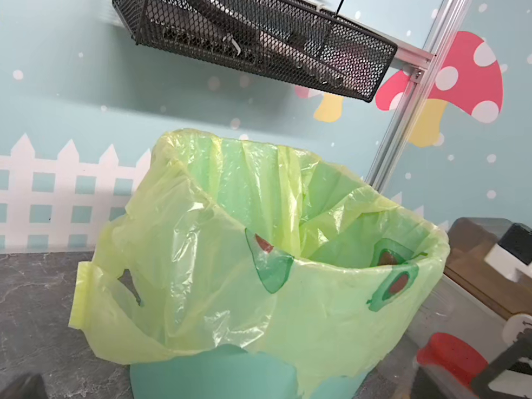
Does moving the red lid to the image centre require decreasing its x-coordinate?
Yes
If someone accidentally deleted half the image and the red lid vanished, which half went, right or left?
Right
